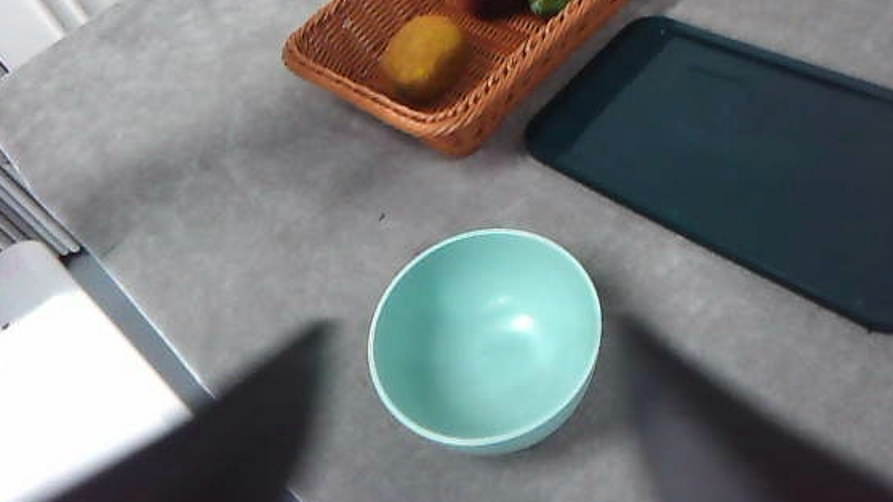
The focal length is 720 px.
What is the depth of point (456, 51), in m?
0.525
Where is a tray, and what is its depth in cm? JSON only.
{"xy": [776, 170], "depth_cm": 44.5}
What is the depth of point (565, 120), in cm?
51.5
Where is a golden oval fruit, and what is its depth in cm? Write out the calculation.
Pixel: (424, 58)
Edges: (394, 87), (456, 25)
Span in pixels = √((456 - 394)² + (87 - 25)²) = 88 px
Actual span ≈ 6.5 cm
Depth = focal length × actual span / span in pixels = 720 × 6.5 / 88 = 53.2 cm
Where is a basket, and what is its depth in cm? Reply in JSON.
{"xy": [362, 24], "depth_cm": 59.7}
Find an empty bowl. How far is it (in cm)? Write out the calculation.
Pixel: (487, 336)
Edges: (460, 450), (509, 228)
Span in pixels = √((509 - 460)² + (450 - 228)²) = 227 px
Actual span ≈ 12.0 cm
Depth = focal length × actual span / span in pixels = 720 × 12.0 / 227 = 38.1 cm
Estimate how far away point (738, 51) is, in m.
0.517
